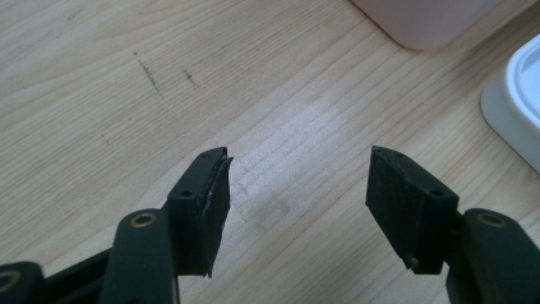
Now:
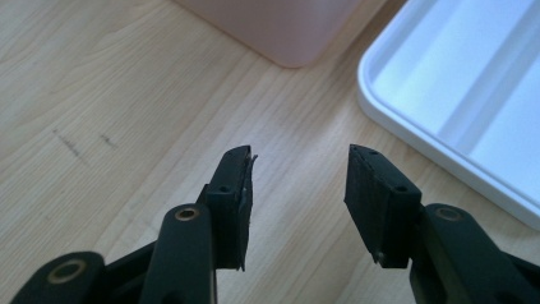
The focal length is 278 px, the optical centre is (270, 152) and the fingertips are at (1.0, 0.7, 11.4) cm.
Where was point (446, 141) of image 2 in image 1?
out of view
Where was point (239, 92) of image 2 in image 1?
[346, 62]
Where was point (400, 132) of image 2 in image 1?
[534, 150]
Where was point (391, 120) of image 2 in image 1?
[537, 134]
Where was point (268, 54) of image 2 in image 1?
[390, 29]
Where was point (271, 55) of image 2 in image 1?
[392, 31]
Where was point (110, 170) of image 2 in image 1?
[185, 109]
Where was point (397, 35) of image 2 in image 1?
out of view
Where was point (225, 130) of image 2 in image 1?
[322, 99]
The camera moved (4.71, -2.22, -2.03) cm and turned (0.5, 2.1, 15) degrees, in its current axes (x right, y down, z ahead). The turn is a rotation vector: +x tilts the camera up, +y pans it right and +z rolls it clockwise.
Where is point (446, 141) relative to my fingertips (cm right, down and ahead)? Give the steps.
In image 1: out of view, so can't triangulate
Depth by eye ≈ 17.5 cm
Right of the camera ≈ 11.2 cm
Down from the camera ≈ -0.6 cm
Offset = (right, down, depth) - fingertips = (11.2, -0.6, 17.5) - (1.0, 0.7, 11.4) = (10.2, -1.3, 6.1) cm
If I closed now, would that point be between the fingertips? no
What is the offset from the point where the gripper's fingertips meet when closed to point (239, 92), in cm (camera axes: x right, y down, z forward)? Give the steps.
In image 1: (346, 62)
Lens distortion: small
Corrected for the turn = (346, 62) rotated by (-0.5, -2.1, -15) degrees = (310, 50)
Parallax in x = 310 - 239 = 71 px
Pixels from centre = 310 - 270 = 40 px
Depth = (focal length × move right - pixels from centre × move ahead) / parallax = (278 × 4.71 - 40 × (-2.03)) / 71 = (1309.38 - (-81.2)) / 71 = 1390.58 / 71 = 19.6 cm
Right of the camera = (x - centre x) × depth / focal length = (239 - 270) × 19.6 / 278 = -2.2 cm
Down from the camera = (y - centre y) × depth / focal length = (92 - 152) × 19.6 / 278 = -4.2 cm
Offset = (right, down, depth) - fingertips = (-2.2, -4.2, 19.6) - (1.0, 0.7, 11.4) = (-3.2, -4.9, 8.2) cm
If I closed now, would that point be between the fingertips? no
